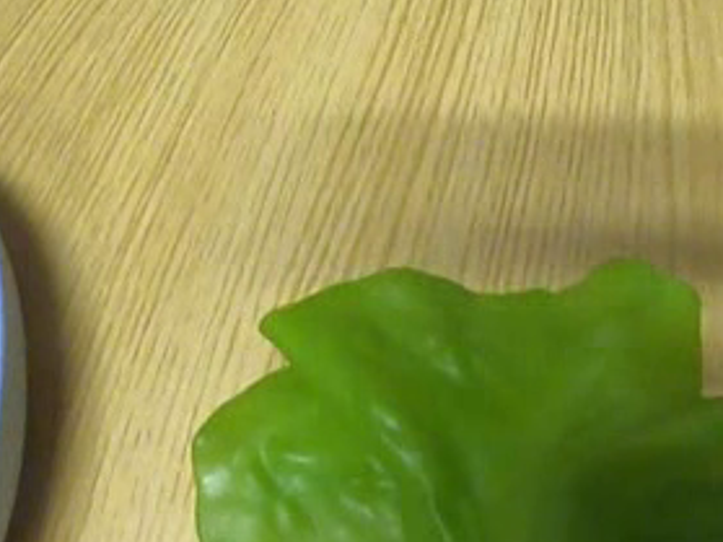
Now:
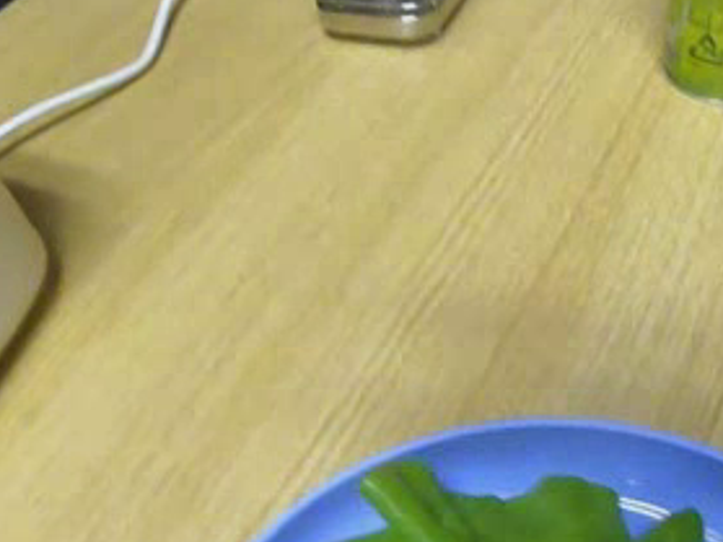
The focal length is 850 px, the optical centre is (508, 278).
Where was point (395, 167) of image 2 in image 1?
out of view
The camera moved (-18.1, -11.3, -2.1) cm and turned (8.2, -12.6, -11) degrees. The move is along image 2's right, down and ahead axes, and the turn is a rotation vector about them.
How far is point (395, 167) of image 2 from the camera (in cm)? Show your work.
Match in image 1: out of view, so can't triangulate
Depth by eye ≈ 39.0 cm
